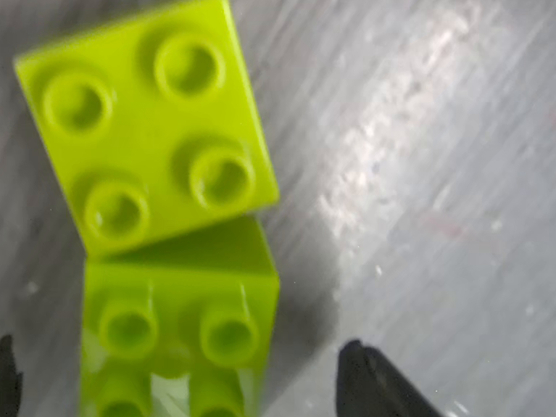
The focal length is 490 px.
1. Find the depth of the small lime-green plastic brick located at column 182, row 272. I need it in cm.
7.8 cm.
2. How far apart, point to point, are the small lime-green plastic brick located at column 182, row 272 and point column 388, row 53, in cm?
My estimate is 5.2 cm.
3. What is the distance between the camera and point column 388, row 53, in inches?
3.6 in, roughly.
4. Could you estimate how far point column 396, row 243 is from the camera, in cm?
Roughly 10.9 cm.
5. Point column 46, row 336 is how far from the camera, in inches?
Approximately 4.0 in.
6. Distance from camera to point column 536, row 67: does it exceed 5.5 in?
no
